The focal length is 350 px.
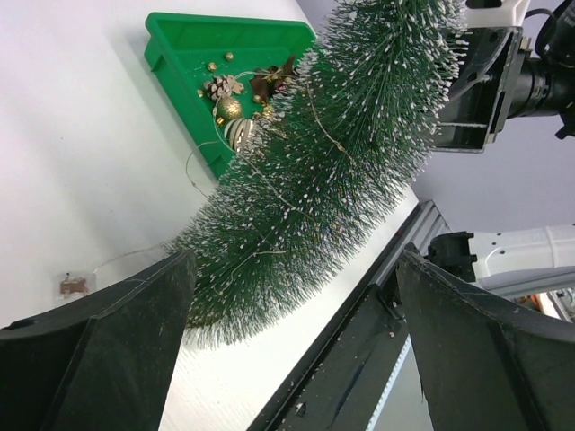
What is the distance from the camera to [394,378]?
0.571 m

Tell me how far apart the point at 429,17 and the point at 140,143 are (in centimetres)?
38.1

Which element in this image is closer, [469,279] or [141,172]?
[141,172]

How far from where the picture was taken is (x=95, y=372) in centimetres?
7.7

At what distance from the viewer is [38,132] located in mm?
359

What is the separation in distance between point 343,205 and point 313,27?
2.707 ft

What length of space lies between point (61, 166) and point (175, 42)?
0.828 ft

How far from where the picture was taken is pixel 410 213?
0.838m

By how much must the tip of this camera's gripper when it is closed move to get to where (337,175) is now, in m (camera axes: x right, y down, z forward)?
(0.023, -0.040, 0.033)

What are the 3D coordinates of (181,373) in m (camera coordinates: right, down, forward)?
(-0.115, 0.165, 0.365)

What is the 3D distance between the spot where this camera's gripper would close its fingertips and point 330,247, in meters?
0.077

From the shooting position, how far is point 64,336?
0.067 metres

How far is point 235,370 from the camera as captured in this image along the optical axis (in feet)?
1.330

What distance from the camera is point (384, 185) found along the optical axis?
19.1 cm

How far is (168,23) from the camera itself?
45.8 cm

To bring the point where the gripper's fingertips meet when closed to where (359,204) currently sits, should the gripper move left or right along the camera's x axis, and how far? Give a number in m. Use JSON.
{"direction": "right", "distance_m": 0.037}

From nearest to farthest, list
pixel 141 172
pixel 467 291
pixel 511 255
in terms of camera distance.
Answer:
1. pixel 467 291
2. pixel 141 172
3. pixel 511 255

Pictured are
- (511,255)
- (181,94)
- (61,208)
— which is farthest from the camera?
(511,255)

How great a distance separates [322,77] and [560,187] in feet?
2.610

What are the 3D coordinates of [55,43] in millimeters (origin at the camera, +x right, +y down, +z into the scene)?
(-276, -201, 404)

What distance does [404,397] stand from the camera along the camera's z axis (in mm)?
571

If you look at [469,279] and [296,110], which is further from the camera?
[469,279]

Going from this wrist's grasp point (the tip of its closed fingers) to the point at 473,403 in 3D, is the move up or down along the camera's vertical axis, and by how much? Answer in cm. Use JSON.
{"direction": "down", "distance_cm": 2.7}

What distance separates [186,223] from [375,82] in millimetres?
333

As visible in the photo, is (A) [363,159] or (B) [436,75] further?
(A) [363,159]

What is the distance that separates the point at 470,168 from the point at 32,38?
839 millimetres

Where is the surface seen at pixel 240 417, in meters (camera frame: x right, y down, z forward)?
(-0.058, 0.225, 0.389)
